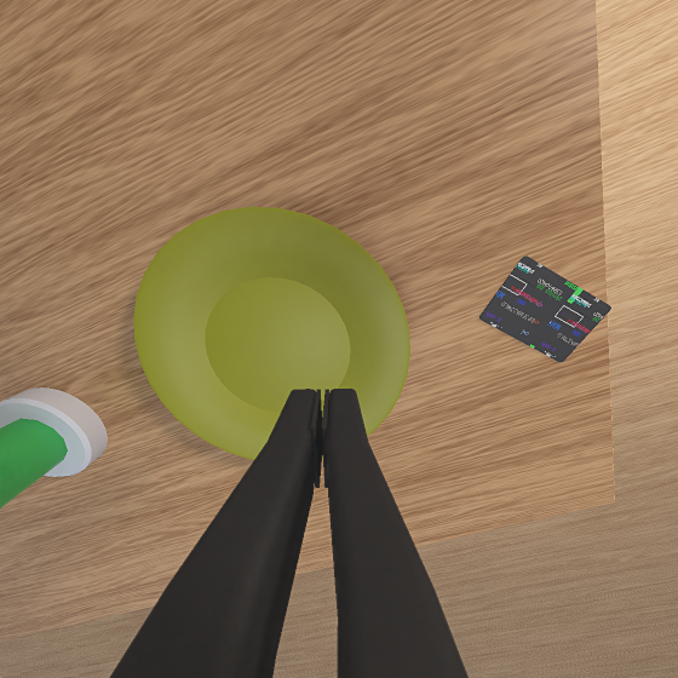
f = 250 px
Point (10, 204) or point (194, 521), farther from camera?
Point (194, 521).
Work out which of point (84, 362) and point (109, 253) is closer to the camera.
Point (109, 253).
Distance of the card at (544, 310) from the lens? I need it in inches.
7.7 in.
